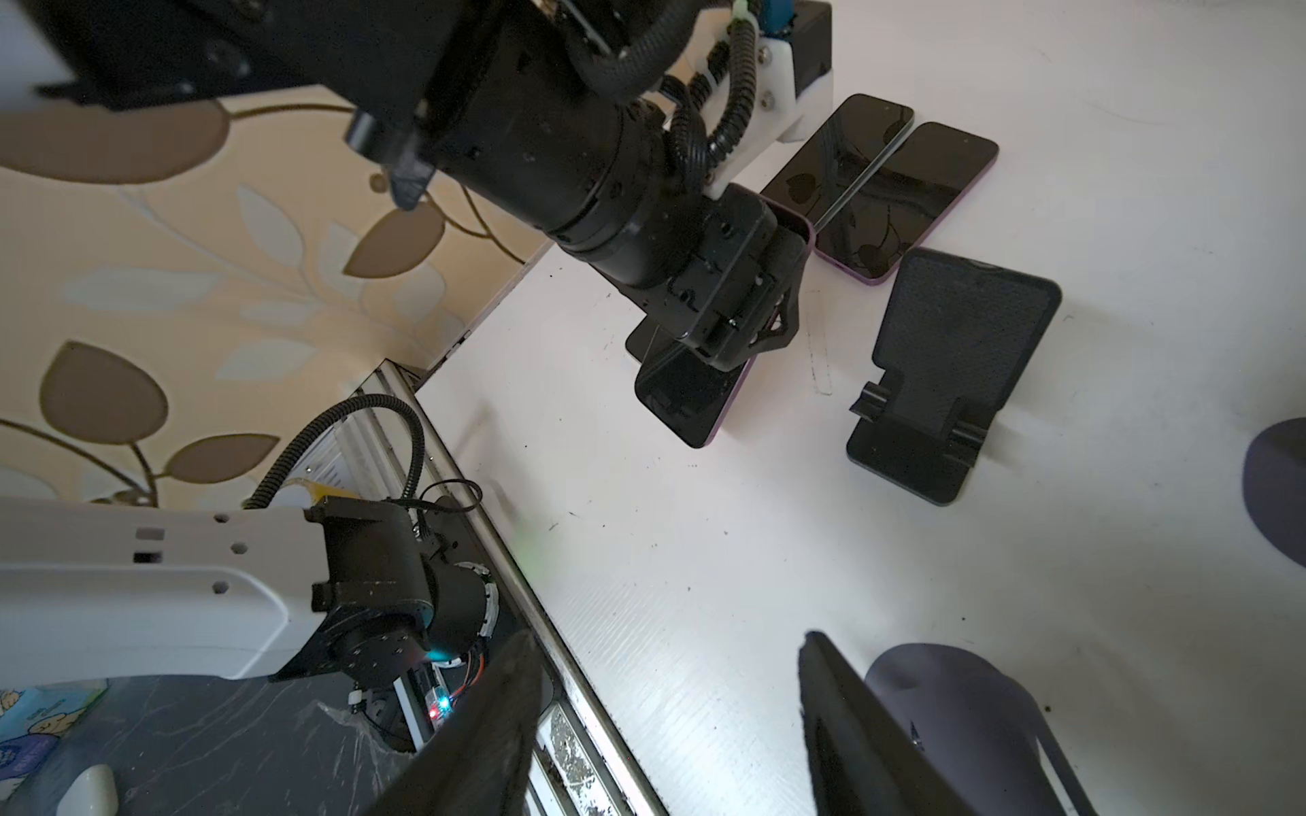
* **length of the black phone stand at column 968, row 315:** 0.14 meters
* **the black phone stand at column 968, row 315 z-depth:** 0.23 meters
